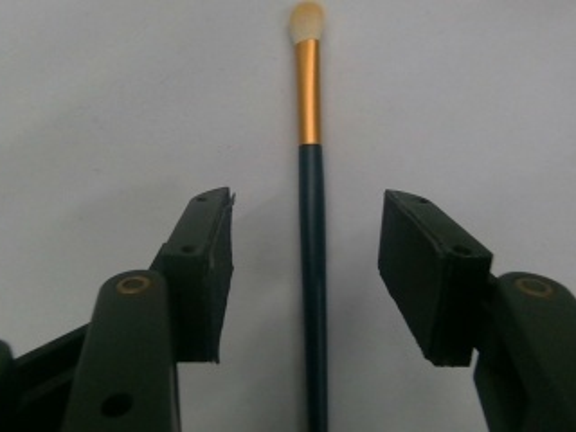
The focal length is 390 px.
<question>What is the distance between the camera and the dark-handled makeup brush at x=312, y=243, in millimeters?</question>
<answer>I'd say 121 millimeters.</answer>
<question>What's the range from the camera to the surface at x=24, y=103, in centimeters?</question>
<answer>About 12.8 centimeters.</answer>
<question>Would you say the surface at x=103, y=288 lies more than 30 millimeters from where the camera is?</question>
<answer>Yes</answer>
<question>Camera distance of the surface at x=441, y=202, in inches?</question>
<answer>The camera is 5.1 inches from the surface at x=441, y=202.</answer>
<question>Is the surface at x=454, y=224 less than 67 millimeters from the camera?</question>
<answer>No</answer>
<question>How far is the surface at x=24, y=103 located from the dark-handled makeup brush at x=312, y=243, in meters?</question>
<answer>I'd say 0.108 meters.</answer>
